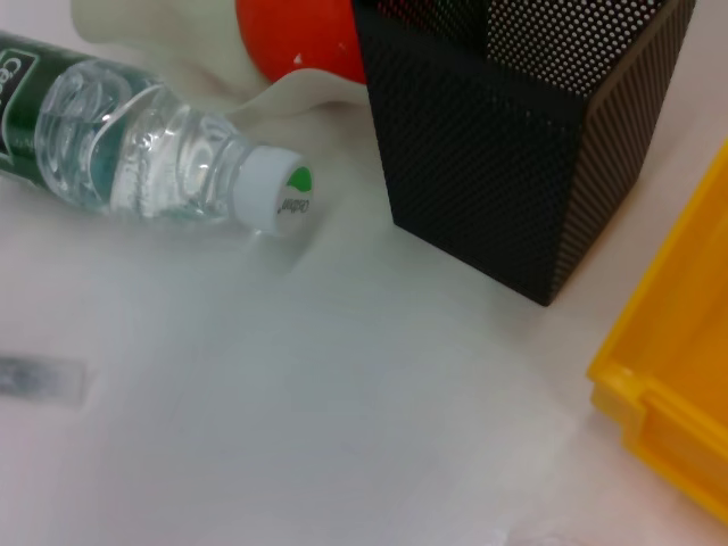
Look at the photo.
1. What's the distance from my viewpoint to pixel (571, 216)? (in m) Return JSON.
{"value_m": 0.21}
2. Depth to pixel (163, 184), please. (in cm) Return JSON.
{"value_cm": 26}
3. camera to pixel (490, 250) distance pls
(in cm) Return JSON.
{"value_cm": 25}
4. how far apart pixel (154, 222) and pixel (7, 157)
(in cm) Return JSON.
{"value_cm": 6}
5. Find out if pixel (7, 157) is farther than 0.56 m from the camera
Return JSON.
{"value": false}
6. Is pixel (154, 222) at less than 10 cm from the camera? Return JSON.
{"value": false}
